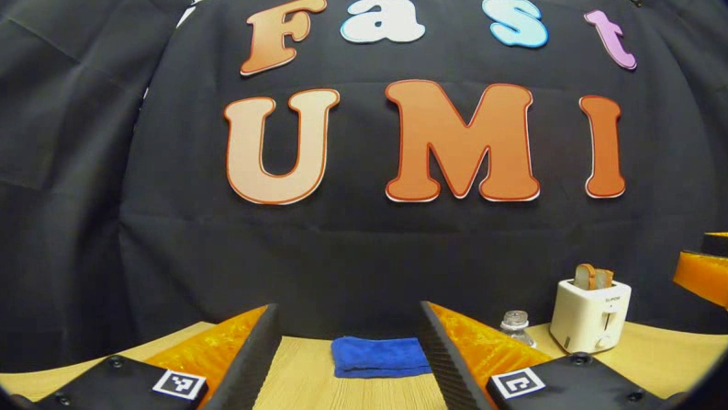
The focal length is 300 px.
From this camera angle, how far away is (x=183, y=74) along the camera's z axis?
70.6cm

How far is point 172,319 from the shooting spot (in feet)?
2.29

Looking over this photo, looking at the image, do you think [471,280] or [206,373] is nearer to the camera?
[206,373]

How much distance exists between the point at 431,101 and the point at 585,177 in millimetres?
474

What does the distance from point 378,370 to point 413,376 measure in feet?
0.25

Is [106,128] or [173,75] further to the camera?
[173,75]

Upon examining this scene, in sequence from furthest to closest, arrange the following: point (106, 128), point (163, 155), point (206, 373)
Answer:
point (163, 155), point (106, 128), point (206, 373)

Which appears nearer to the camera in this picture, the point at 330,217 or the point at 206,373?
the point at 206,373

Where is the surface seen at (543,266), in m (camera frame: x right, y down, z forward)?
(0.454, 0.183, 0.629)

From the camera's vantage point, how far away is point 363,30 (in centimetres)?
71.3

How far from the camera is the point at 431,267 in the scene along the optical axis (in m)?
0.65

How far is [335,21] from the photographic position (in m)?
0.72

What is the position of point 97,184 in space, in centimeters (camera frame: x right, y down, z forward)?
(-69.7, -4.3, 53.4)

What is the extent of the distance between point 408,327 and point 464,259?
234mm

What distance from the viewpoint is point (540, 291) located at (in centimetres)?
63.3

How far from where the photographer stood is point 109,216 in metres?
0.59

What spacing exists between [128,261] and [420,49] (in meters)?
1.10

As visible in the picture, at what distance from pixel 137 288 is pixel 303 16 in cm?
109.7

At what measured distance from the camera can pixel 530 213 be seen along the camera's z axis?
630mm

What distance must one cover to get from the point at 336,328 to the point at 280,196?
1.321 ft

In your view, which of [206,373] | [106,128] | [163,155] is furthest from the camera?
[163,155]

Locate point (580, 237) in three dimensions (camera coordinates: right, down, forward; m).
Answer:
(0.569, 0.110, 0.614)

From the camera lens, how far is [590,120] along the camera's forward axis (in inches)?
23.89
